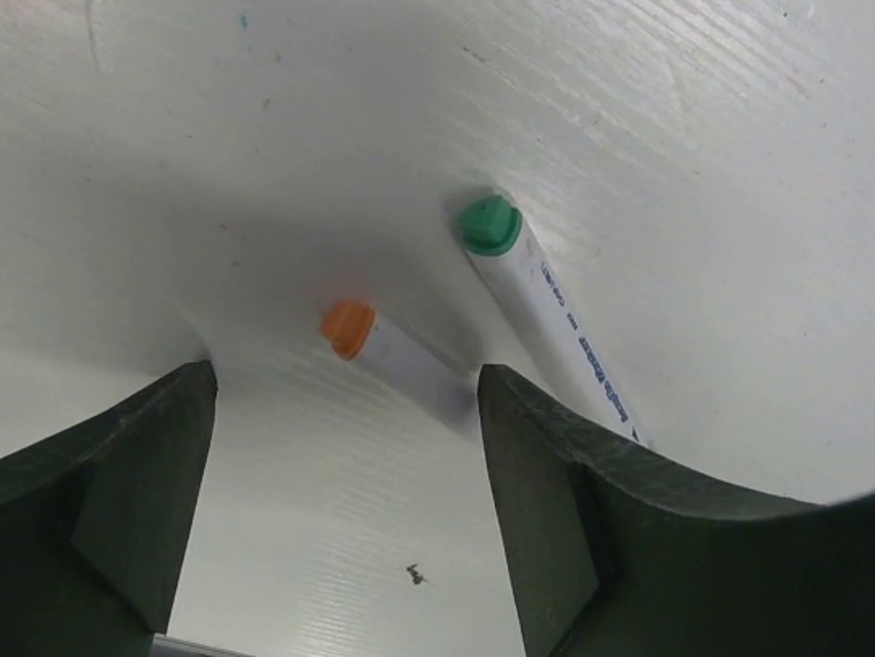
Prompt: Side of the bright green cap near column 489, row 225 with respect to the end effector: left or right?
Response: right

